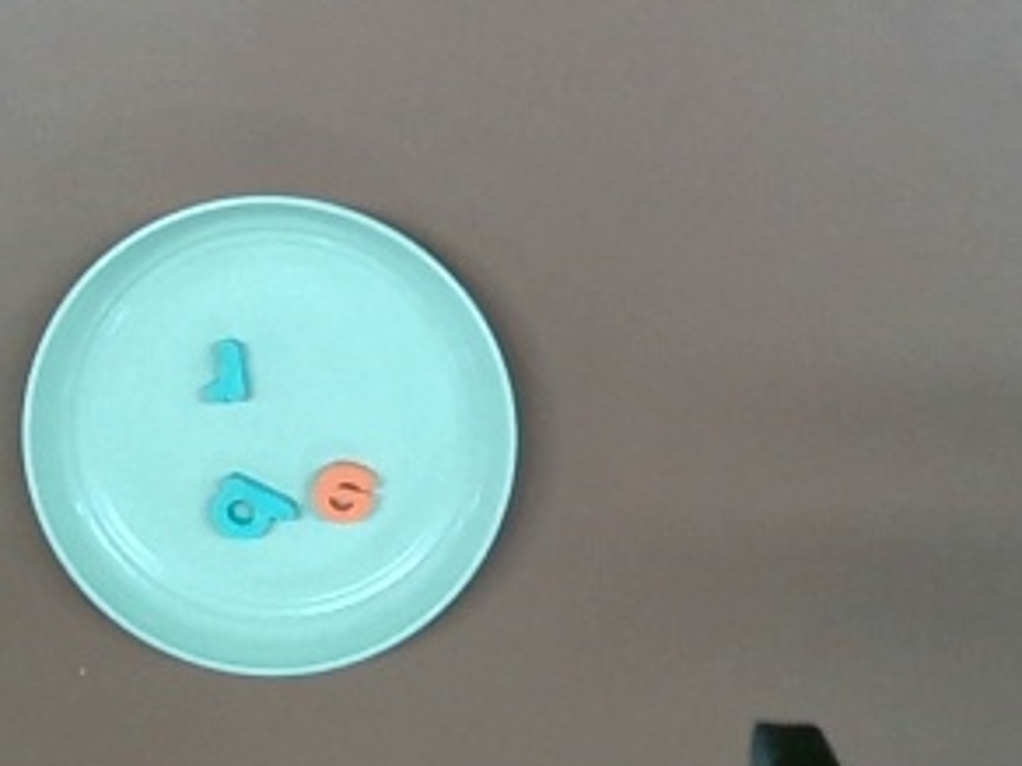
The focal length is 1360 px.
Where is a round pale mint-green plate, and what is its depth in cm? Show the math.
Location: (369, 358)
Edge pixels: (26, 435), (516, 435)
Apparent span = 516 - 26 = 490 px
True span: about 19.8 cm
Depth = focal length * true span / apparent span = 1360 * 19.8 / 490 = 55.0 cm
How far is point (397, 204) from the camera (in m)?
0.558
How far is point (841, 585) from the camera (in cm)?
58.0
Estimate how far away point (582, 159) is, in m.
0.556
